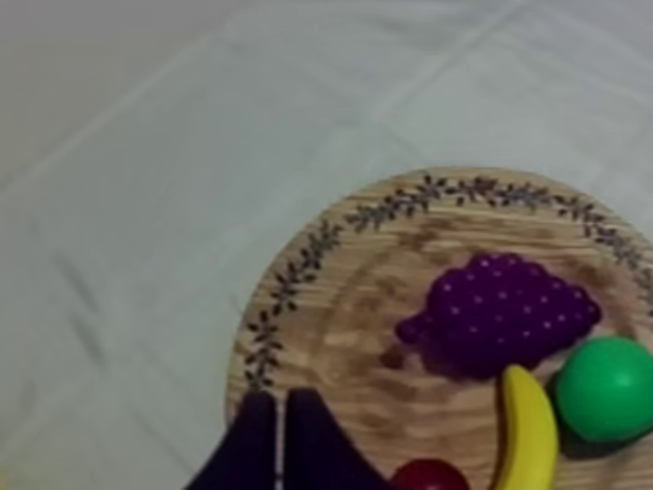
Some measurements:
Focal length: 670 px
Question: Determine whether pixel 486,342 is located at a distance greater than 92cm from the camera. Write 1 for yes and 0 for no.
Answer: 0

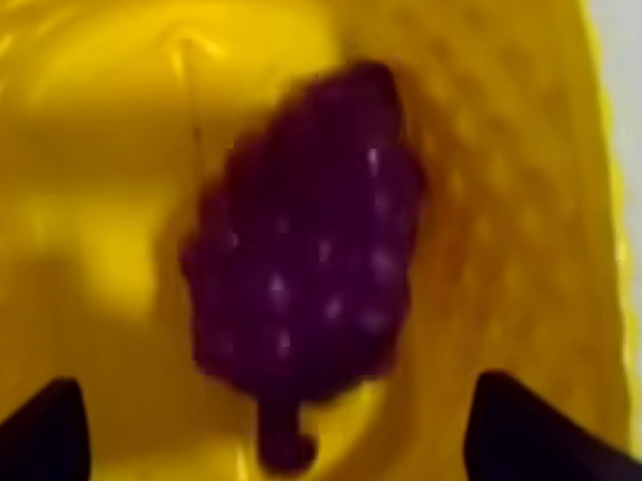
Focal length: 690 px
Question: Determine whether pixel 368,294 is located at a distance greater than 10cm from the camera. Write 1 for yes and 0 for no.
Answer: 1

